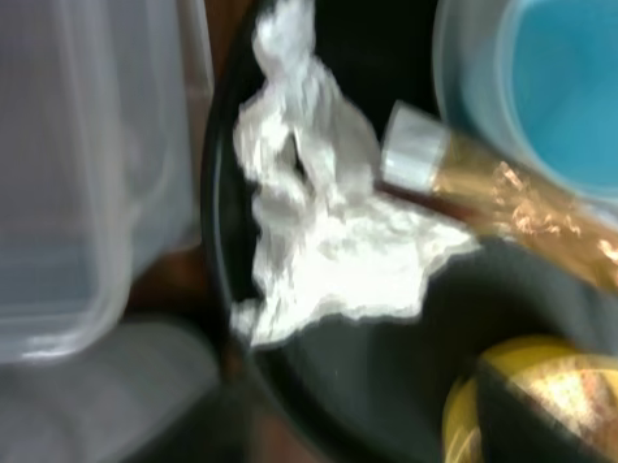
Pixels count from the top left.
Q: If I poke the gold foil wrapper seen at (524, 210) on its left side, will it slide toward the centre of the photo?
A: No.
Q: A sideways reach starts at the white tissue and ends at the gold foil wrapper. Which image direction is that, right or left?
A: Right.
